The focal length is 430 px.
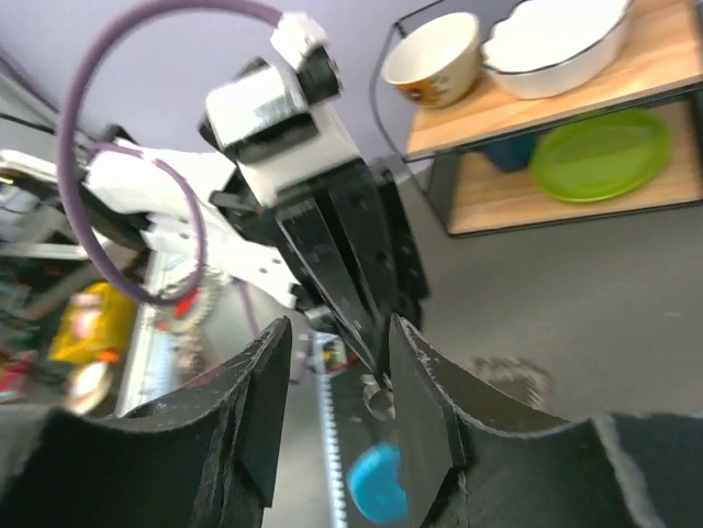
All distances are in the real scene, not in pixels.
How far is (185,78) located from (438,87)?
0.396m

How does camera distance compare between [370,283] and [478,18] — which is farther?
[478,18]

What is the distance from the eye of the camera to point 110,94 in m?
0.652

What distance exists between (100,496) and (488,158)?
63.0cm

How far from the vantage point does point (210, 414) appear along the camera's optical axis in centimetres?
7.0

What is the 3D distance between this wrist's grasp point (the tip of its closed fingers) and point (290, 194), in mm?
87

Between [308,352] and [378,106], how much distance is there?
0.416 m

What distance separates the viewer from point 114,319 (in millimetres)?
2600

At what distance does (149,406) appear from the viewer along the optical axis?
0.075 meters

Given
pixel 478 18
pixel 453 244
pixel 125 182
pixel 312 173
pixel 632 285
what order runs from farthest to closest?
pixel 453 244, pixel 478 18, pixel 632 285, pixel 125 182, pixel 312 173

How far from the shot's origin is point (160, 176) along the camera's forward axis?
1.308 feet

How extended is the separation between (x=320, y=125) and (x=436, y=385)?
0.484 ft

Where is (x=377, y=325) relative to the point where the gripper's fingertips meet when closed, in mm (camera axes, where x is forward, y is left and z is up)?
(68, -17, -9)

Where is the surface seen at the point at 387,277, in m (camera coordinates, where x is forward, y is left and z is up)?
(0.217, -0.018, -0.005)

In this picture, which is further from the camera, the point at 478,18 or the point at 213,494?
the point at 478,18

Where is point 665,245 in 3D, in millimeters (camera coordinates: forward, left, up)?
(459, -338, 23)

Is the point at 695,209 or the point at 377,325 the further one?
the point at 695,209

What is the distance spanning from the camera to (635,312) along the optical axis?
1.443 ft

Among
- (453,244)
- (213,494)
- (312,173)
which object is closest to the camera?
(213,494)

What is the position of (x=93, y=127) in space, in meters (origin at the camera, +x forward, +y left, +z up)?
(0.689, 0.416, 0.227)

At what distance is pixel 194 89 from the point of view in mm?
658

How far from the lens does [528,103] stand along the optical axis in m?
0.446

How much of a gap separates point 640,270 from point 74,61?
2.570ft

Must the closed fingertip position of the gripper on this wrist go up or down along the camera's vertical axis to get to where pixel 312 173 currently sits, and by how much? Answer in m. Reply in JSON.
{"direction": "up", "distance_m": 0.067}

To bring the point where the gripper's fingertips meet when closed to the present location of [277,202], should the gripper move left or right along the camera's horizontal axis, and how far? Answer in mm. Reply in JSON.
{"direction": "left", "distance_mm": 33}

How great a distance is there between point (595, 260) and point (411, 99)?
0.285 m

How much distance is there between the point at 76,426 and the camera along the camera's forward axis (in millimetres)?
35
